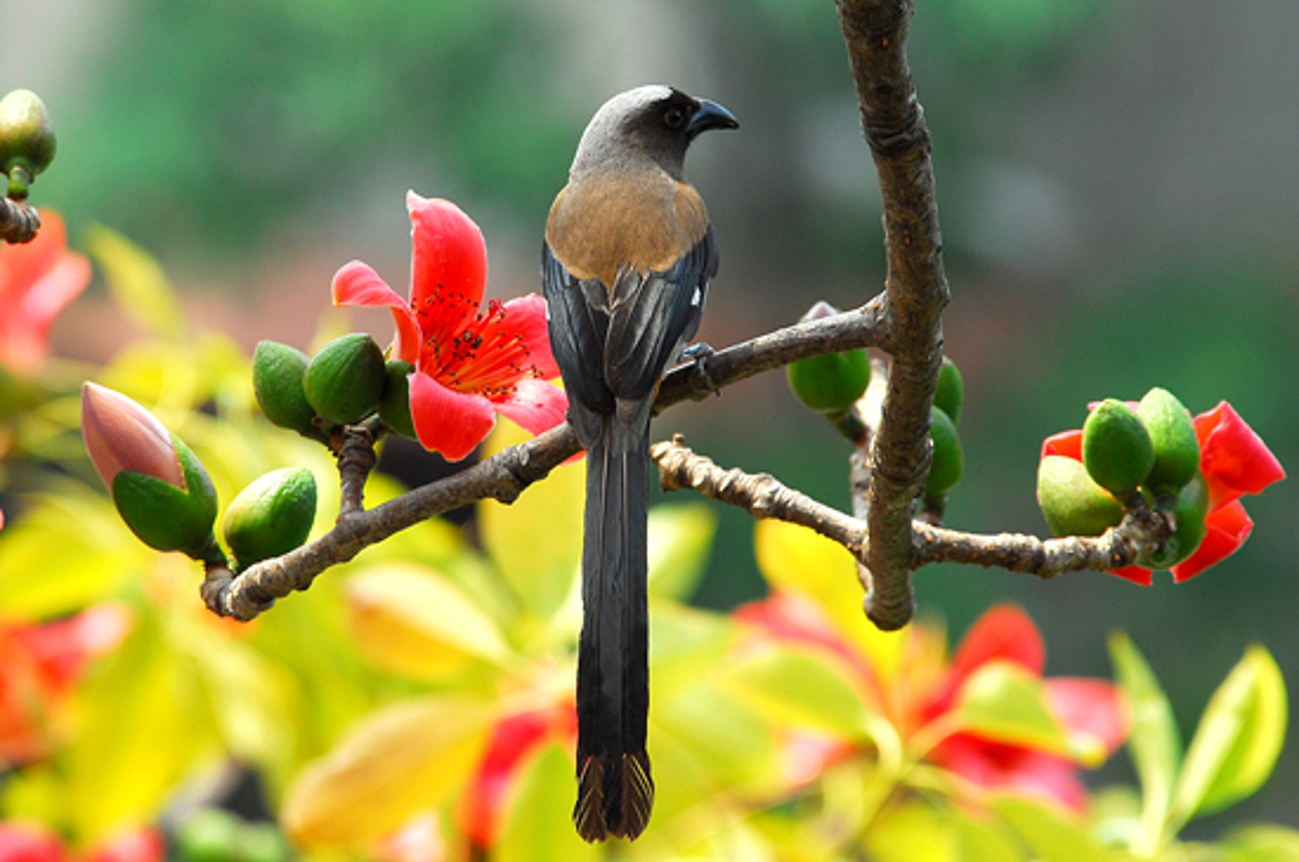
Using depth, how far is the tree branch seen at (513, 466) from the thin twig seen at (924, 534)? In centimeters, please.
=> Somewhere around 18.6 centimeters.
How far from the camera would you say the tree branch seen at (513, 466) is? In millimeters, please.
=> 809 millimeters, roughly.
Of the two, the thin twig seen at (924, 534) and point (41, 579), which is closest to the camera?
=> The closer one is the thin twig seen at (924, 534).
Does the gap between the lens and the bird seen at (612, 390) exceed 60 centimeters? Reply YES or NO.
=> YES
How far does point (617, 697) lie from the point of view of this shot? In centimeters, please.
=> Depth: 73.7 centimeters.
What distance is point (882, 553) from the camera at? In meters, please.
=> Looks like 0.803 meters.
